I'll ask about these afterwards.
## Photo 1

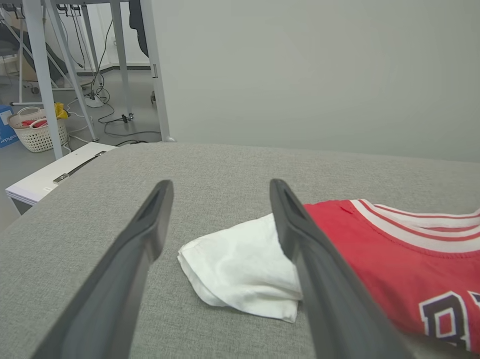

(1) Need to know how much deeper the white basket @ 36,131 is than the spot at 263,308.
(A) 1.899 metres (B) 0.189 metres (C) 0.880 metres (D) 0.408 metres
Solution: C
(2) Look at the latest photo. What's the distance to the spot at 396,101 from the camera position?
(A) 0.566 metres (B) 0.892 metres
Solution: A
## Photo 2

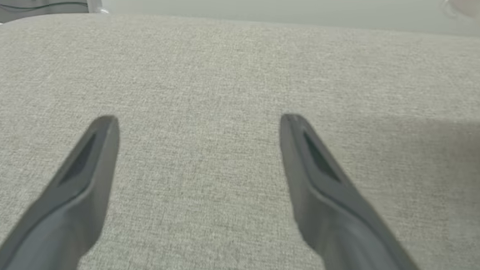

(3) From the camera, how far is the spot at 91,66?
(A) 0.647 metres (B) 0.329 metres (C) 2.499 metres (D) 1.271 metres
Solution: B
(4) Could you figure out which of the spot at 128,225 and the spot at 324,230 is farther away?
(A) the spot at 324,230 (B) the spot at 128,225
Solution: B
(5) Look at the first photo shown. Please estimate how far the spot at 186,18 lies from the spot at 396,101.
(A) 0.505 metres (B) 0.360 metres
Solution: A
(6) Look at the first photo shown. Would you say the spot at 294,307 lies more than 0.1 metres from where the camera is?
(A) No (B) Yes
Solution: B
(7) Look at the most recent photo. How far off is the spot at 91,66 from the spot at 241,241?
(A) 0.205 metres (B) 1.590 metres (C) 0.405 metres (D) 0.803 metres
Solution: A
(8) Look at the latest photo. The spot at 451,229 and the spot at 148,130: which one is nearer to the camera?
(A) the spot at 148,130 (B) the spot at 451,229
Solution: B
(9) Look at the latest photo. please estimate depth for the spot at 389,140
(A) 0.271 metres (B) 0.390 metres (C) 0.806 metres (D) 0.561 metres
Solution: A
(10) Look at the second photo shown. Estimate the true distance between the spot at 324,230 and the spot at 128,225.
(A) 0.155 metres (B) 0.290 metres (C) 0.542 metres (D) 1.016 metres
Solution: A
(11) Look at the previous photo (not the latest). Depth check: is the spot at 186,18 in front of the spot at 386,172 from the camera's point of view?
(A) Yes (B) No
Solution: B
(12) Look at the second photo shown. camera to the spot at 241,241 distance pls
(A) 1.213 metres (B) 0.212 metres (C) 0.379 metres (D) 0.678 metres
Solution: B
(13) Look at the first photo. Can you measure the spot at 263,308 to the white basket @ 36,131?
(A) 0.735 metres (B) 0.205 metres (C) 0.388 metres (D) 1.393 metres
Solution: D
